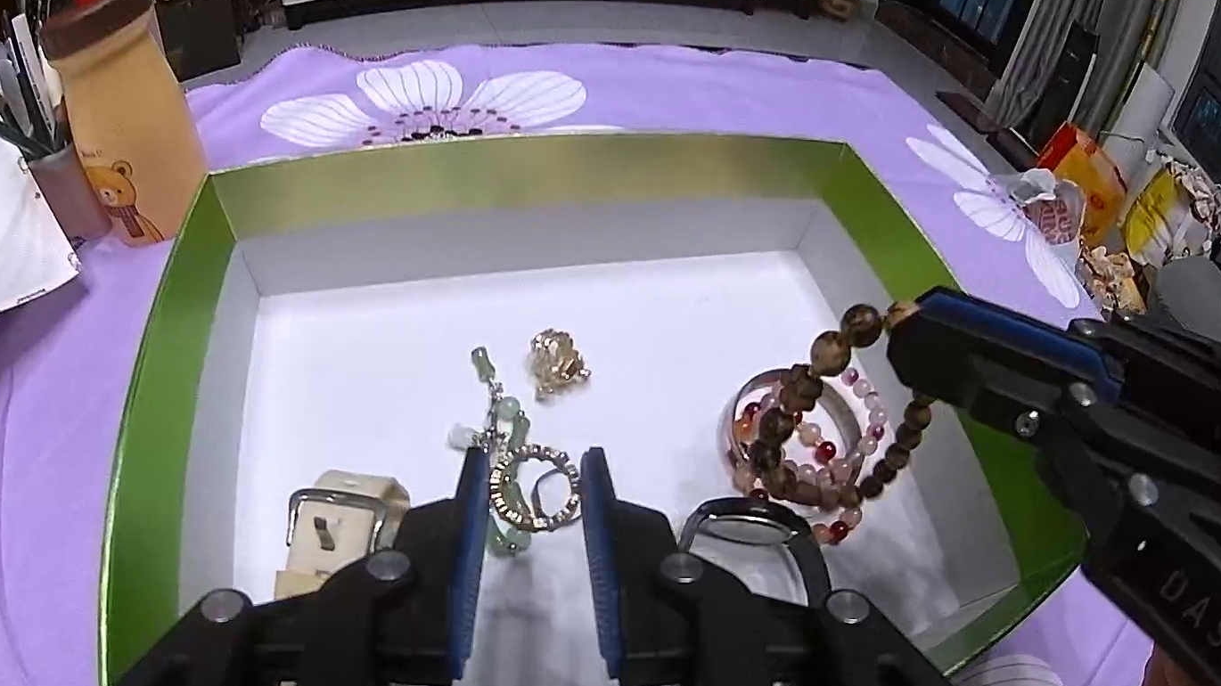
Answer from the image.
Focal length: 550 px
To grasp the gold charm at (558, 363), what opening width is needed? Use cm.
2.0 centimeters
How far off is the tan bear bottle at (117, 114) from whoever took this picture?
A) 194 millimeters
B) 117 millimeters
A
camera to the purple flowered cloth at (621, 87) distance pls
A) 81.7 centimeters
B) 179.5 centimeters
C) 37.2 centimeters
C
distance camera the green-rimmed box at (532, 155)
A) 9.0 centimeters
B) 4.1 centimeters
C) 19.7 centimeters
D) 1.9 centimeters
C
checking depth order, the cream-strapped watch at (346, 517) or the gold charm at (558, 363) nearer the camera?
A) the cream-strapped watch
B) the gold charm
A
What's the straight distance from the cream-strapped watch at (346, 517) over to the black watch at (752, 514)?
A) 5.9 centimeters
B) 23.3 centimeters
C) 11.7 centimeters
C
